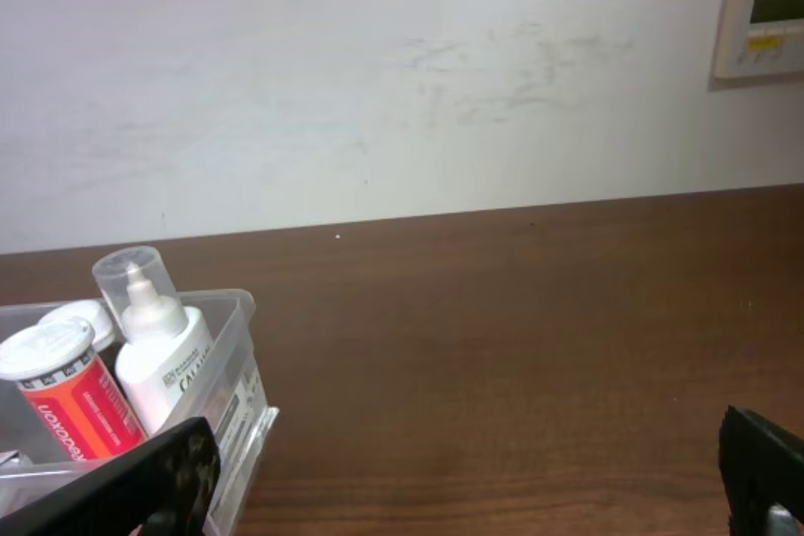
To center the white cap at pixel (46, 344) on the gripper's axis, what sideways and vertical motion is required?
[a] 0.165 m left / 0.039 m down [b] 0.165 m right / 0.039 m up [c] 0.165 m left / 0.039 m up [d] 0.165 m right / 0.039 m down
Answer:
[a]
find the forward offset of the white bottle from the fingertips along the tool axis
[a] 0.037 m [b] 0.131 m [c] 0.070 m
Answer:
[b]
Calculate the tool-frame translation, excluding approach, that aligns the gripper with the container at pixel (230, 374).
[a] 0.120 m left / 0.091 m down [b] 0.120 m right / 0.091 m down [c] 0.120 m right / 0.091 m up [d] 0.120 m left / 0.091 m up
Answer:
[a]
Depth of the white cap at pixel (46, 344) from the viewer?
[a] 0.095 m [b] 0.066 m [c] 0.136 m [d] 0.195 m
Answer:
[d]
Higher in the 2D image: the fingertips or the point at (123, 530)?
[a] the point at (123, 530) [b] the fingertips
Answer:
[b]
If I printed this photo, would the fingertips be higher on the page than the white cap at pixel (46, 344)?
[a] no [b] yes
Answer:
[a]
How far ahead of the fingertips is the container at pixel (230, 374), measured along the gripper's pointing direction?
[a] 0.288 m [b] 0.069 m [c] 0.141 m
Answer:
[c]
